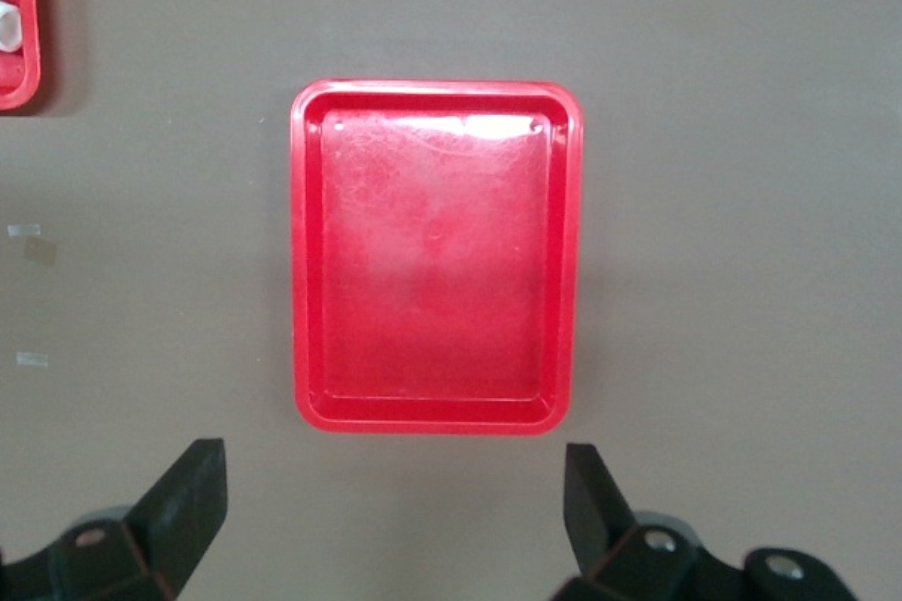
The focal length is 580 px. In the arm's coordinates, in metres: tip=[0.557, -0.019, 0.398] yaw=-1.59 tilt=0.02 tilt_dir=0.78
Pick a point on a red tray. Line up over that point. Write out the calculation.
Red tray: pixel (436, 260)
Spot straight below the gripper: (429, 264)
Offset right in the image ≈ 0.006 m
Offset up in the image ≈ 0.003 m
Image right, in the arm's axes = (cos(yaw), sin(yaw)) = (cos(-1.59), sin(-1.59)) = (-0.019, -1.000)
Image up, in the arm's axes = (-sin(yaw), cos(yaw)) = (1.000, -0.019)
Move = offset right · image right + offset up · image up = 0.006 · (-0.019, -1.000) + 0.003 · (1.000, -0.019) = (0.003, -0.006) m
Target = tip + move = (0.557, -0.019) + (0.003, -0.006) = (0.560, -0.025) m
Length of the move = √(0.003² + (-0.006)²) = 0.007 m
Lined up before moving (within 0.02 m)? 0.007 < 0.02, so yes
